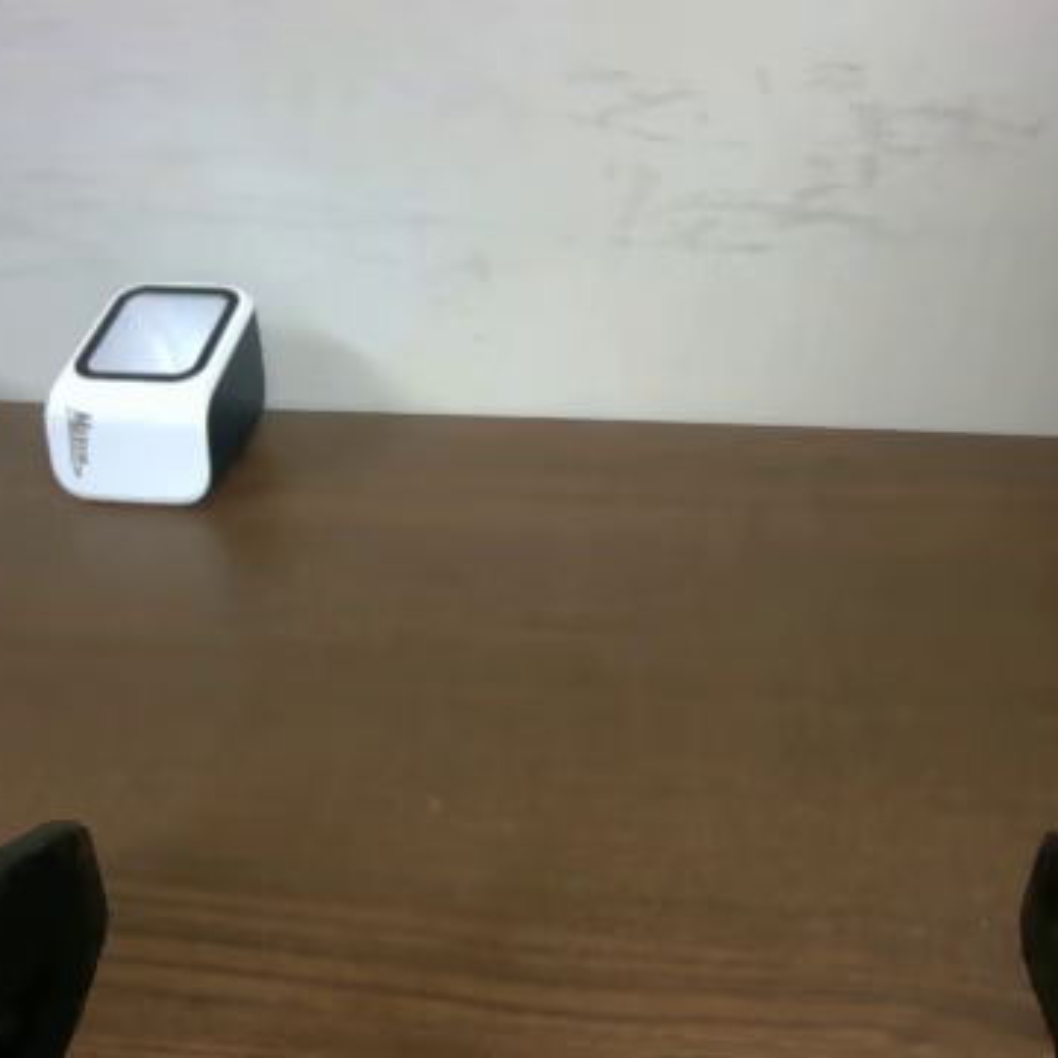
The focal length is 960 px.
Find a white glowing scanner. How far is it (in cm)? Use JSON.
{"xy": [160, 395], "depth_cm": 49.8}
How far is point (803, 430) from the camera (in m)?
0.619
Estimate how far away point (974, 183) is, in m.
0.547
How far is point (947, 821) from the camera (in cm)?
32.8
